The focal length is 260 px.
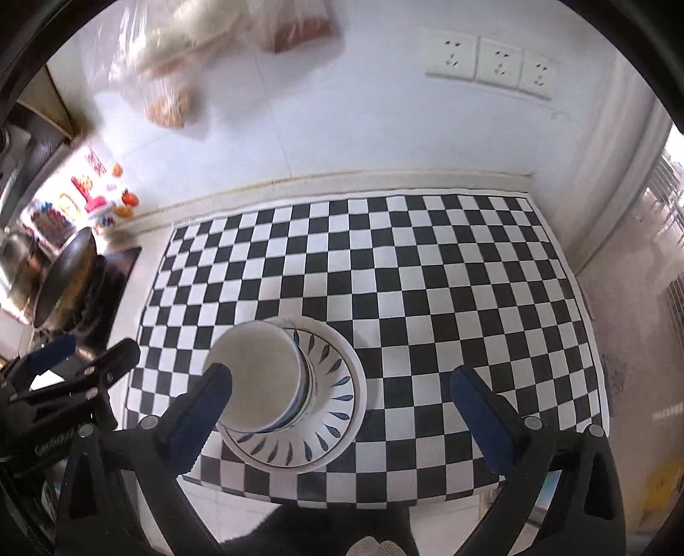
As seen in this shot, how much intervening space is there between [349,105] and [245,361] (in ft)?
1.32

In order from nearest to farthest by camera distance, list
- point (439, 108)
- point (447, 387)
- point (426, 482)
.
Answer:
point (426, 482) < point (447, 387) < point (439, 108)

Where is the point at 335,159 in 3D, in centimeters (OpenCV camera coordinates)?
(-0.9, -24.5, 45.3)

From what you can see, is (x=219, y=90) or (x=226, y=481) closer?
(x=226, y=481)

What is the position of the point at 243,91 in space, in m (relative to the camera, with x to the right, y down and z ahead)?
(-0.156, -0.323, 0.319)

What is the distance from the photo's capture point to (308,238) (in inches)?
17.83

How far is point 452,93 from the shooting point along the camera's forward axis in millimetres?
320

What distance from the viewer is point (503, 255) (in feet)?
1.26

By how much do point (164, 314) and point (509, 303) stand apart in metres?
0.58

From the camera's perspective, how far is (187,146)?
15.52 inches

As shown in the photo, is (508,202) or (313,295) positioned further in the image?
(508,202)

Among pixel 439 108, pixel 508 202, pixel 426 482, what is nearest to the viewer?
pixel 426 482

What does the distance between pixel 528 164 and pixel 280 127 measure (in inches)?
20.00

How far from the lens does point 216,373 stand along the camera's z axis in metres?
0.10

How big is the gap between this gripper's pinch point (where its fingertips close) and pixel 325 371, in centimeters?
18.4

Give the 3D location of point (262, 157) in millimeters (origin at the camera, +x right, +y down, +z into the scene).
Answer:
(-148, -252, 442)

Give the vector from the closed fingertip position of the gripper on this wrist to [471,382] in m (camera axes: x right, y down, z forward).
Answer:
(0.053, 0.001, -0.034)

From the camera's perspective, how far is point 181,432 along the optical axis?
0.222 ft

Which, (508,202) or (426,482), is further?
(508,202)

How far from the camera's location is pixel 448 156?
433 millimetres

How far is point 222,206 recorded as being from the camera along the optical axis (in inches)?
20.56

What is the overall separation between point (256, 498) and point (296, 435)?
0.11 meters

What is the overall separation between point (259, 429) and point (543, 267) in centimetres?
48.0

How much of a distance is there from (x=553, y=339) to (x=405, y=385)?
24.4cm

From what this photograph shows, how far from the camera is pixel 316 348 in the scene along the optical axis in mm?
314

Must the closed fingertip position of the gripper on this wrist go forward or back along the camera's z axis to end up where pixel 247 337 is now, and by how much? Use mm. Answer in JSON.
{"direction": "forward", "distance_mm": 110}

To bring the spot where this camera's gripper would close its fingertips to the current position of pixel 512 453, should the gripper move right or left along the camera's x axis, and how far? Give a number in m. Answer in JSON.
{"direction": "right", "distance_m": 0.053}
